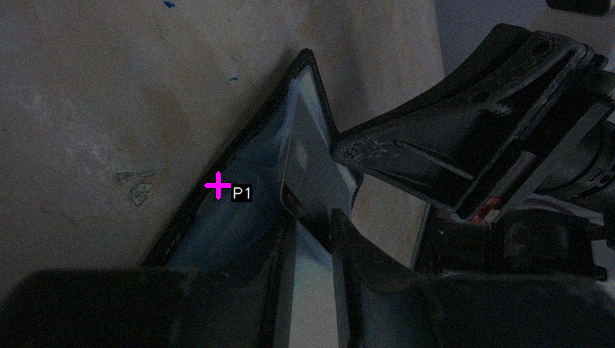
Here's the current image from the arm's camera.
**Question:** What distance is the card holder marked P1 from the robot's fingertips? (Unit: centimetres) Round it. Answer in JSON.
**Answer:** {"result_cm": 5}

